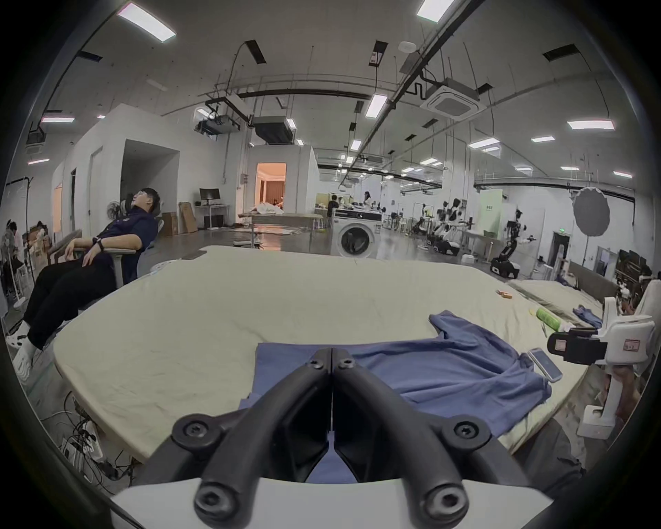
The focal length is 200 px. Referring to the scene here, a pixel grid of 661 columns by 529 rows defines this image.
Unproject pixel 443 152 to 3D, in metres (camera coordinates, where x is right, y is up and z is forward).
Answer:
(4.761, 4.736, 6.467)

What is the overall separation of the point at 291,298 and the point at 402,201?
28.519ft

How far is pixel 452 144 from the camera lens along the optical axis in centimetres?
565.0

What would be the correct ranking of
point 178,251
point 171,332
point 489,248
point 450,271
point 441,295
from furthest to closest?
point 489,248
point 178,251
point 450,271
point 441,295
point 171,332

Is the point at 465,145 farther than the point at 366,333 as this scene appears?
Yes

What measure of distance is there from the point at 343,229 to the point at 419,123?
8309 mm

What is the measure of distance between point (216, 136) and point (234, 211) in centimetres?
297.8

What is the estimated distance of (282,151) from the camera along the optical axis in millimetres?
6299

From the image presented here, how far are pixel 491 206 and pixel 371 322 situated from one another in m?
6.042

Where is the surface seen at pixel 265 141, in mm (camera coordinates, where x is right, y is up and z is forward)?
(-2330, 4398, 5831)

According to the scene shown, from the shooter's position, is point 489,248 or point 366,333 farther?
point 489,248

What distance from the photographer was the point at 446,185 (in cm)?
635.7

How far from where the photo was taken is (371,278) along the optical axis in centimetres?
87.3

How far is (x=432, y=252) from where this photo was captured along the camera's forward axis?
191.87 inches

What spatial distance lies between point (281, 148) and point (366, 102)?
384.6 centimetres

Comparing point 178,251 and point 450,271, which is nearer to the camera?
point 450,271

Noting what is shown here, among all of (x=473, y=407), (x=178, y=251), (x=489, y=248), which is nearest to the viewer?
(x=473, y=407)

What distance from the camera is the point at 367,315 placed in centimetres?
57.1

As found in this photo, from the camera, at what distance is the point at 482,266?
12.756 ft

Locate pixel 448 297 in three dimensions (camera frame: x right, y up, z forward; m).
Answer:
(0.499, -0.138, 0.729)

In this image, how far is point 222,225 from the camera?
18.284ft

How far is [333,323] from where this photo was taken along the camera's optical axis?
51.9 cm

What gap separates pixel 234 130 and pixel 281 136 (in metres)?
1.668
